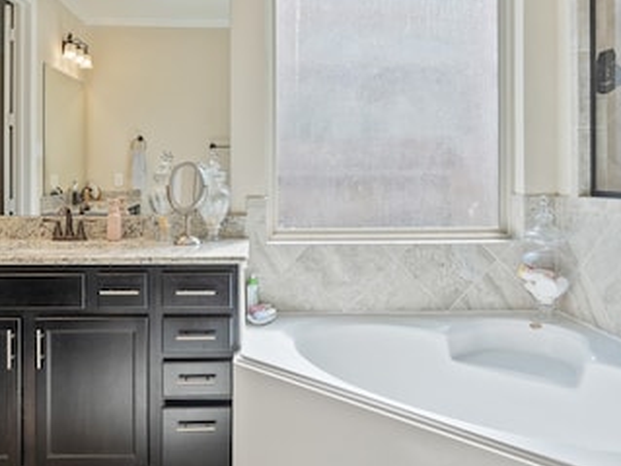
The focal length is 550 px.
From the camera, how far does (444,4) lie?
262 cm

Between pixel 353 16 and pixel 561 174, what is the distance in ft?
3.94

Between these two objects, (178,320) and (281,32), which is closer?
(178,320)

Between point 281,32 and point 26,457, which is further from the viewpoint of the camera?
point 281,32

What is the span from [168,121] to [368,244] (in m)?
1.08

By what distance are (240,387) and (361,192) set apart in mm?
1134

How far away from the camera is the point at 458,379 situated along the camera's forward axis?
2307mm

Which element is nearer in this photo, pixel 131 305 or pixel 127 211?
pixel 131 305

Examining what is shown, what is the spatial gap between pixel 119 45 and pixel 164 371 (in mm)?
1478

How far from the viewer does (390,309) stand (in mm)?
2555

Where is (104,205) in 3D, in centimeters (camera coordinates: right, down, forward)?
(-97, -13, 250)

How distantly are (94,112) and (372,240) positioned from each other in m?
1.43

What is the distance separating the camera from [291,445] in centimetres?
180

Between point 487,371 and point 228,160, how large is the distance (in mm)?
1406

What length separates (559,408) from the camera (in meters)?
2.18

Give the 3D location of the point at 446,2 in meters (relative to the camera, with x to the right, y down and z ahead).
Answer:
(0.64, -1.10, 2.62)

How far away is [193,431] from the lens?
2080 millimetres

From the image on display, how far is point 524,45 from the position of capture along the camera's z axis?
255 cm

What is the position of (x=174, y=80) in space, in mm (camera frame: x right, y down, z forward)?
(-639, -709, 2467)

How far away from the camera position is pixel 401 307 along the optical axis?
256cm

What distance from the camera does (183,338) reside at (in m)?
2.06
